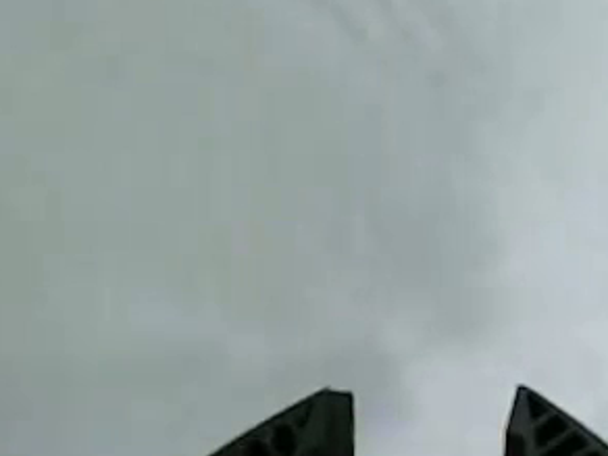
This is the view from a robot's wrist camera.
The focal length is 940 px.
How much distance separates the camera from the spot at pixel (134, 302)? About 14.5 centimetres.
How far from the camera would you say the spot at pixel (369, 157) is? About 14.4 centimetres.
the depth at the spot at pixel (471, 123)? About 14.4 centimetres.
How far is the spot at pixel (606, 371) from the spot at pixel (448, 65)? About 5.3 centimetres.
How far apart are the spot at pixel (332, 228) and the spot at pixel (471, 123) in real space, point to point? About 2.7 centimetres.
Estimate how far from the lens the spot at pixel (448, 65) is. About 14.4 centimetres.
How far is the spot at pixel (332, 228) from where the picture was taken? About 14.4 centimetres.
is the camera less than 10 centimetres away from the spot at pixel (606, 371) No.
